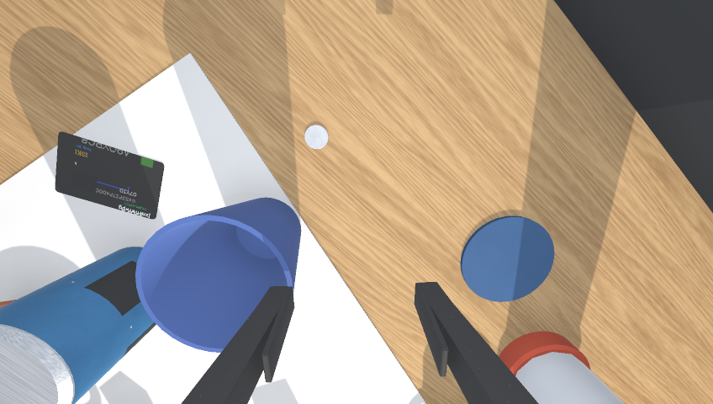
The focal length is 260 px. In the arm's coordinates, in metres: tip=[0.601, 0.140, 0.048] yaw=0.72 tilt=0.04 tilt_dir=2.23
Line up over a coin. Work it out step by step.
Coin: pixel (316, 136)
Where the gripper would land: (352, 226)
Gap right in the picture ≈ -0.029 m
Gap up in the picture ≈ 0.082 m
Picture right, in the arm's axes = (cos(yaw), sin(yaw)) = (cos(0.72), sin(0.72)) = (0.752, 0.659)
Picture up, in the arm's axes = (-sin(yaw), cos(yaw)) = (-0.659, 0.752)
Move = gap right × picture right + gap up × picture up = -0.029 × (0.752, 0.659) + 0.082 × (-0.659, 0.752) = (-0.076, 0.043) m
Goal = tip + move = (0.601, 0.140) + (-0.076, 0.043) = (0.525, 0.183) m
Length of the move = √((-0.076)² + 0.043²) = 0.087 m
Lined up already (within 0.02 m)? 0.087 ≥ 0.02, so no
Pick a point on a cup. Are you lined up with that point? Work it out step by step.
Cup: pixel (217, 269)
Where the gripper would land: (352, 226)
Gap right in the picture ≈ -0.107 m
Gap up in the picture ≈ -0.017 m
Picture right, in the arm's axes = (cos(yaw), sin(yaw)) = (cos(0.72), sin(0.72)) = (0.752, 0.659)
Picture up, in the arm's axes = (-sin(yaw), cos(yaw)) = (-0.659, 0.752)
Move = gap right × picture right + gap up × picture up = -0.107 × (0.752, 0.659) + (-0.017) × (-0.659, 0.752) = (-0.069, -0.083) m
Goal = tip + move = (0.601, 0.140) + (-0.069, -0.083) = (0.532, 0.057) m
Length of the move = √((-0.069)² + (-0.083)²) = 0.108 m
Lined up (within 0.02 m)? 0.108 ≥ 0.02, so no
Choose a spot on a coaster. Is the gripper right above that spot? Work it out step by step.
Coaster: pixel (507, 258)
Where the gripper would land: (352, 226)
Gap right in the picture ≈ 0.150 m
Gap up in the picture ≈ -0.036 m
Picture right, in the arm's axes = (cos(yaw), sin(yaw)) = (cos(0.72), sin(0.72)) = (0.752, 0.659)
Picture up, in the arm's axes = (-sin(yaw), cos(yaw)) = (-0.659, 0.752)
Move = gap right × picture right + gap up × picture up = 0.150 × (0.752, 0.659) + (-0.036) × (-0.659, 0.752) = (0.137, 0.072) m
Goal = tip + move = (0.601, 0.140) + (0.137, 0.072) = (0.738, 0.212) m
Length of the move = √(0.137² + 0.072²) = 0.155 m
Lined up (within 0.02 m)? 0.155 ≥ 0.02, so no
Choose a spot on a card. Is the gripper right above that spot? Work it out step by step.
Card: pixel (108, 176)
Where the gripper would land: (352, 226)
Gap right in the picture ≈ -0.211 m
Gap up in the picture ≈ 0.053 m
Picture right, in the arm's axes = (cos(yaw), sin(yaw)) = (cos(0.72), sin(0.72)) = (0.752, 0.659)
Picture up, in the arm's axes = (-sin(yaw), cos(yaw)) = (-0.659, 0.752)
Move = gap right × picture right + gap up × picture up = -0.211 × (0.752, 0.659) + 0.053 × (-0.659, 0.752) = (-0.194, -0.099) m
Goal = tip + move = (0.601, 0.140) + (-0.194, -0.099) = (0.407, 0.041) m
Length of the move = √((-0.194)² + (-0.099)²) = 0.218 m
Lined up (within 0.02 m)? 0.218 ≥ 0.02, so no
